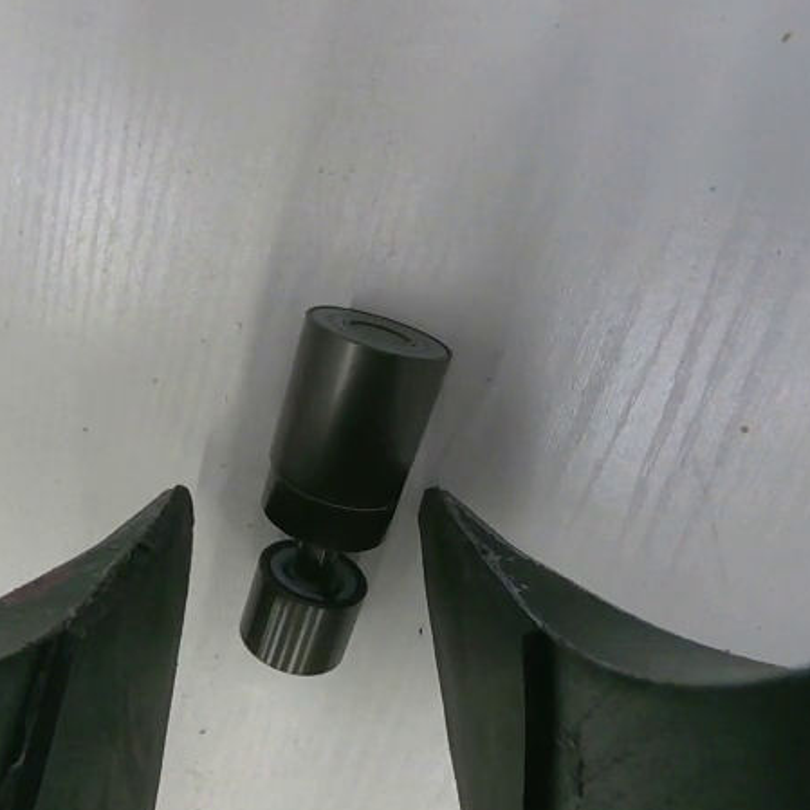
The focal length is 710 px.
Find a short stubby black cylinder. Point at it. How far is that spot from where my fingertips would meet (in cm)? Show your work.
Where the fingertips would meet: pixel (310, 506), depth ≈ 14.9 cm
Short stubby black cylinder: pixel (367, 377), depth ≈ 12.0 cm
Ahead = object depth - fingertip depth = 12.0 - 14.9 = -2.9 cm
Right of the fingertips ≈ 1.0 cm
Down from the fingertips ≈ -2.6 cm
Straight-line distance = √(ahead² + right² + down²) = √((-2.9)² + 1.0² + (-2.6)²) = 4.0 cm
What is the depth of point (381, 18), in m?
0.126
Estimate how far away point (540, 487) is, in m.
0.144
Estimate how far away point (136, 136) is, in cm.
14.0
